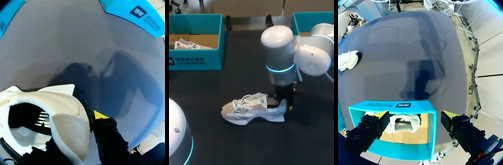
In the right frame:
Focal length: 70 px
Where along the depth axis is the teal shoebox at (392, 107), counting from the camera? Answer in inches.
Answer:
9 inches
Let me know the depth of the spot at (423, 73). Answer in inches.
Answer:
14 inches
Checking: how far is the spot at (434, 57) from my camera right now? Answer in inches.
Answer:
14 inches
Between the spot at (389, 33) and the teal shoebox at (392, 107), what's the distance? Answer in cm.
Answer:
42 centimeters
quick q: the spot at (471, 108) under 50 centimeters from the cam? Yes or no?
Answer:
no
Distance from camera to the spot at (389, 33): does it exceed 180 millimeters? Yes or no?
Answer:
yes
